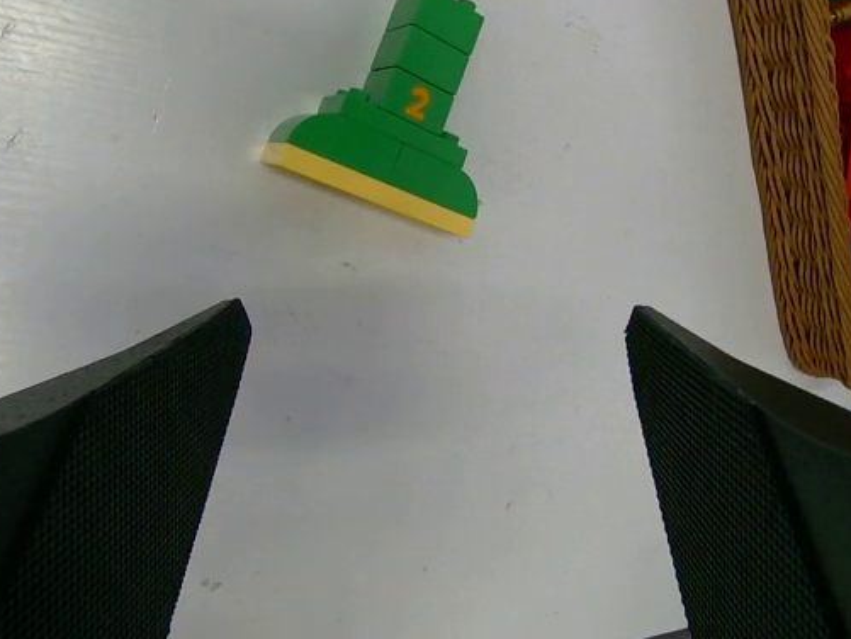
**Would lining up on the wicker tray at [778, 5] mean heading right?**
yes

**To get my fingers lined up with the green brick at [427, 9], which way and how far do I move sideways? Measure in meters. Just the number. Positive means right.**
-0.011

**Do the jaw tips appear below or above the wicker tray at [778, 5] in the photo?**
below

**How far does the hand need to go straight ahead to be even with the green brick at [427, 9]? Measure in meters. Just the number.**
0.175

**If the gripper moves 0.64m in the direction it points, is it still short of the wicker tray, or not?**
no

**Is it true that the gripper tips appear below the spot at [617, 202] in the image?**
yes

